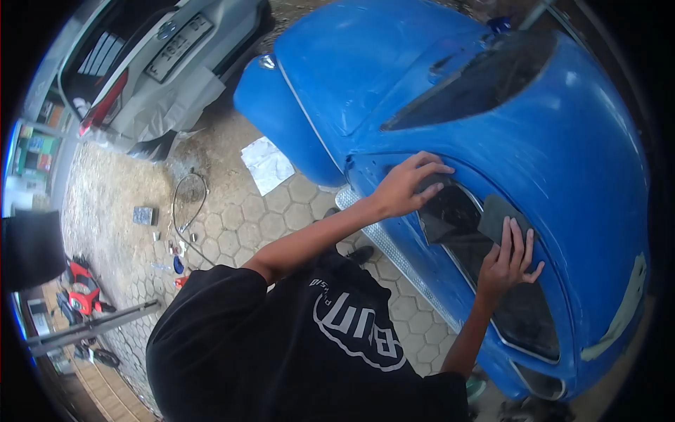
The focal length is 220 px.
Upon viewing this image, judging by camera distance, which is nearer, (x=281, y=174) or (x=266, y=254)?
(x=266, y=254)

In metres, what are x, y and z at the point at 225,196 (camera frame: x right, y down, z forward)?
(-0.860, -0.182, 1.537)

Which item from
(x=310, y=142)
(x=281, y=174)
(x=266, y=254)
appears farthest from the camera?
(x=281, y=174)

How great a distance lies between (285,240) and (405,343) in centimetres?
156.3

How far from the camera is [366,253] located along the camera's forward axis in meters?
1.424

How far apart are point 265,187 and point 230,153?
0.464 meters

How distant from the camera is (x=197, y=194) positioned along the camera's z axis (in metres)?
1.592

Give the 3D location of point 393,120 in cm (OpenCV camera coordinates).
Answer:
(16.2, -27.7, 54.6)

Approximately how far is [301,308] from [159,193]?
7.039ft

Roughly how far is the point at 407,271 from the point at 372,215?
1020mm

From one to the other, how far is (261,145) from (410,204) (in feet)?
4.875

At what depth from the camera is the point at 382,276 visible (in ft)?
4.796

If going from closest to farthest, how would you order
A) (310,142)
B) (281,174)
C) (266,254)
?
(266,254), (310,142), (281,174)

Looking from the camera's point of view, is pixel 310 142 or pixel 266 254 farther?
pixel 310 142

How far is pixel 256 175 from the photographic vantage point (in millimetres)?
1532

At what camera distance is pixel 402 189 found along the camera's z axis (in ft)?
1.046

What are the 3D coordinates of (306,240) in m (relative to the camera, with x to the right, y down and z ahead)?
(-0.047, 0.035, 0.354)

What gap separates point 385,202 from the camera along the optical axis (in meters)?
0.333

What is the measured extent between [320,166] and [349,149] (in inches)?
13.15

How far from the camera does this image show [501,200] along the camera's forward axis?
0.881 feet

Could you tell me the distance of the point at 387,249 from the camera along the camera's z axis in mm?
1232

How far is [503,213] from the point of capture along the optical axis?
0.876 feet
